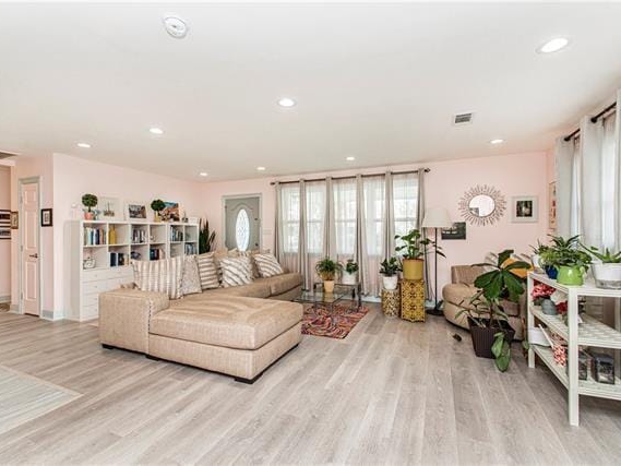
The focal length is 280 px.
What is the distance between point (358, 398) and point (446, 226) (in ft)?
9.42

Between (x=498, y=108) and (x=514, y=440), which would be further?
(x=498, y=108)

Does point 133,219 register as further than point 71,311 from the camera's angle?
Yes

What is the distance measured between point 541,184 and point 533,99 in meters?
2.23

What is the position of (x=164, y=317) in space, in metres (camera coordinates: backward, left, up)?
(-2.65, 1.36, -0.78)

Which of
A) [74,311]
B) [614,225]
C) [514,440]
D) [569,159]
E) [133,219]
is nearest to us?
[514,440]

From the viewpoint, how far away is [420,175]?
4.52 meters

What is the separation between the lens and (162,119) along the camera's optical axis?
9.26 feet

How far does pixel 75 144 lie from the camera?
12.0 ft

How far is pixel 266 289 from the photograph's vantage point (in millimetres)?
4200

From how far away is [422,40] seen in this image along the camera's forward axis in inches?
63.6

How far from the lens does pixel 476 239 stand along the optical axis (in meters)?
4.35

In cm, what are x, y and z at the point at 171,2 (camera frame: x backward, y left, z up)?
(-136, 66, 110)

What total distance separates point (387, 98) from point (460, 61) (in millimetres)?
623

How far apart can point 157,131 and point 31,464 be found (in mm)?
2875

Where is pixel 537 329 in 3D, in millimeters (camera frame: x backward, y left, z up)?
(-2424, -1980, -838)

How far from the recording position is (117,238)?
15.2ft

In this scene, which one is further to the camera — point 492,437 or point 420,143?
point 420,143

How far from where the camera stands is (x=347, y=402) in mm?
2038

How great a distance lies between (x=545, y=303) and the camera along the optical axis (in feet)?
7.39

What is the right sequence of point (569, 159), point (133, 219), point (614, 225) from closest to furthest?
point (614, 225) < point (569, 159) < point (133, 219)

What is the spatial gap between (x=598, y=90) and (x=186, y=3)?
2987 mm

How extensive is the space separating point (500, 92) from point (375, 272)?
3.23 m
